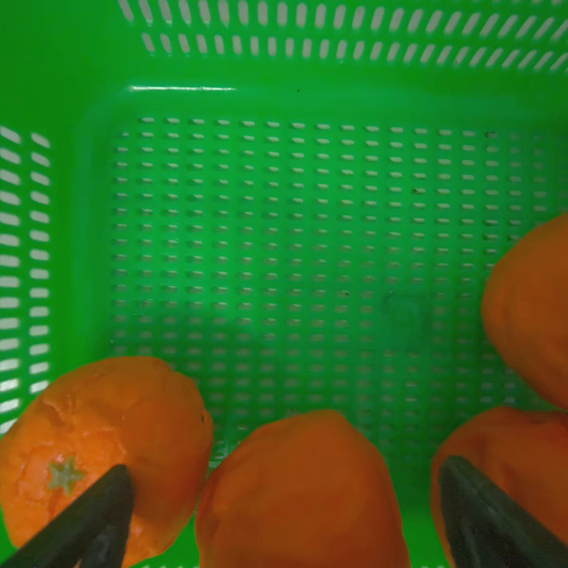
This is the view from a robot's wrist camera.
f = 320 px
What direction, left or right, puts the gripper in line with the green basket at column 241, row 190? Left.
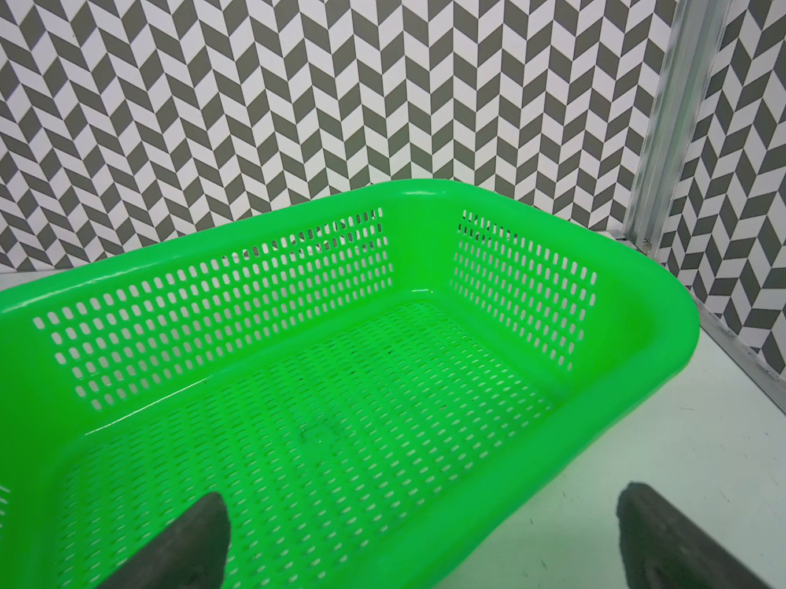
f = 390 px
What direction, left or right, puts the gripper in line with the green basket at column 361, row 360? Left.
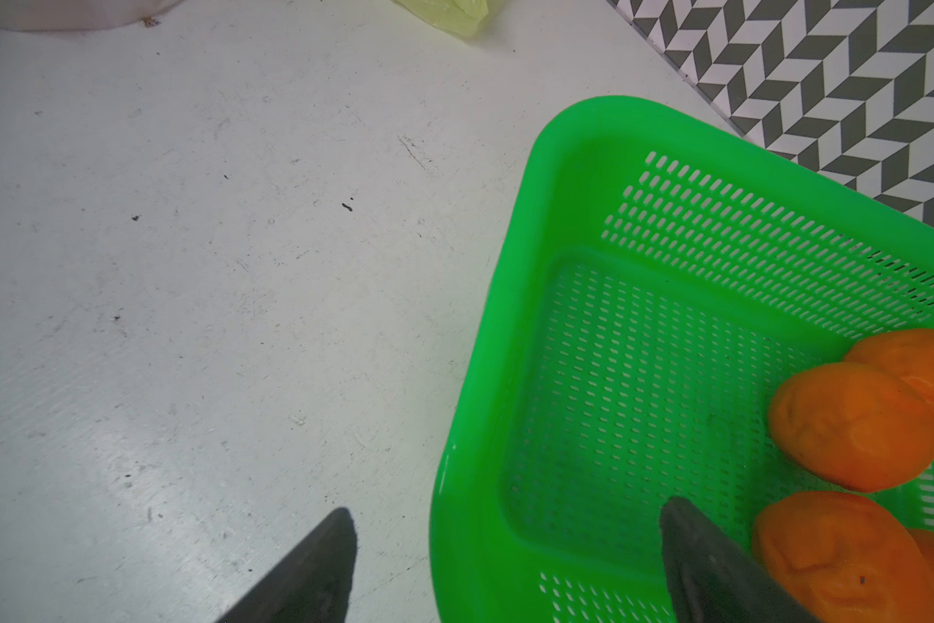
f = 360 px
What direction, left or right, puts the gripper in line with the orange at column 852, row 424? Right.
